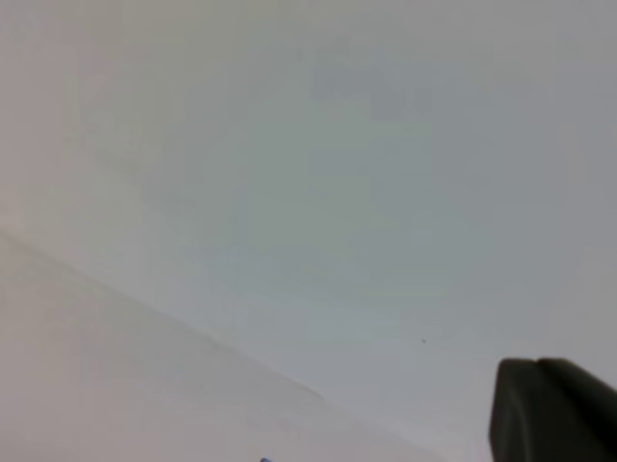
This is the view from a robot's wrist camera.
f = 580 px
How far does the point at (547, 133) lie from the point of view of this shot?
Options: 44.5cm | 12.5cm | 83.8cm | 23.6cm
44.5cm
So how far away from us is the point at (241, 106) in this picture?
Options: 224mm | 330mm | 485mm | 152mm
485mm
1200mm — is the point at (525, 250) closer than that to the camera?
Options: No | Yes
Yes
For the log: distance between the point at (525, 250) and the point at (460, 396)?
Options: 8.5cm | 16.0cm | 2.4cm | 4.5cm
16.0cm
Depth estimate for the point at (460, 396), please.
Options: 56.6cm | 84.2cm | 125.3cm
56.6cm
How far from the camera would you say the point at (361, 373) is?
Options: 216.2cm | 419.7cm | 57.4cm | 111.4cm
57.4cm
